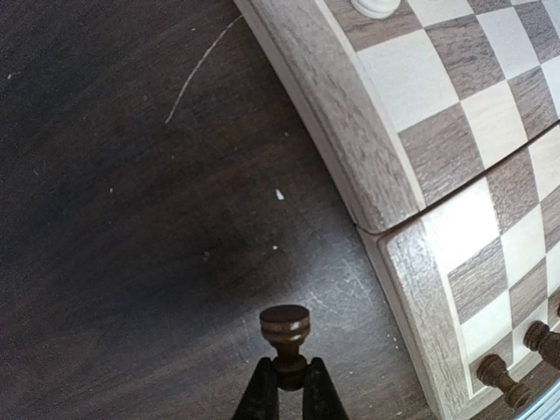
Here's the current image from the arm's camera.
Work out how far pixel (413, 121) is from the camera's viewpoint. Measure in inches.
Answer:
3.5 inches.
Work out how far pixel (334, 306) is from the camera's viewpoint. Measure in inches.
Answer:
5.0 inches.
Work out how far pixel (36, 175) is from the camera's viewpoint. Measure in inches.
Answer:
4.0 inches.
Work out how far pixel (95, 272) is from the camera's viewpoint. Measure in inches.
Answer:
4.5 inches.
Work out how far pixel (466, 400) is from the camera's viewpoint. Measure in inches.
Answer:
4.8 inches.
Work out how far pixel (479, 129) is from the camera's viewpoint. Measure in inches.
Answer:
3.6 inches.
